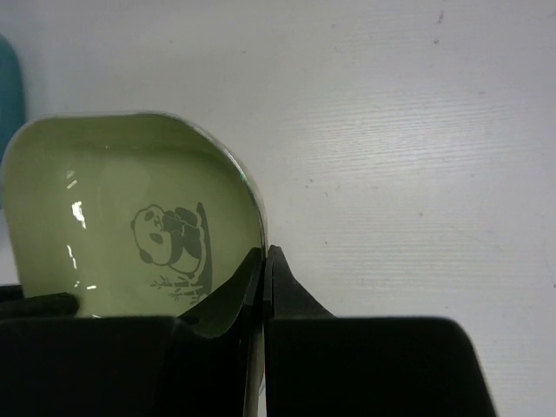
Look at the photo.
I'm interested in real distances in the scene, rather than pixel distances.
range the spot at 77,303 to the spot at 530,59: 15.0 in
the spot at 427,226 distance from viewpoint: 11.7 in
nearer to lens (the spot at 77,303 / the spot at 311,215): the spot at 77,303
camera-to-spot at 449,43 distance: 11.7 in
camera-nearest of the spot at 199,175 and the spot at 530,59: the spot at 199,175
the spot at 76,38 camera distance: 13.9 in
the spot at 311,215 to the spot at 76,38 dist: 12.1 in
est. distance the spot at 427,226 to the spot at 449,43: 6.3 in
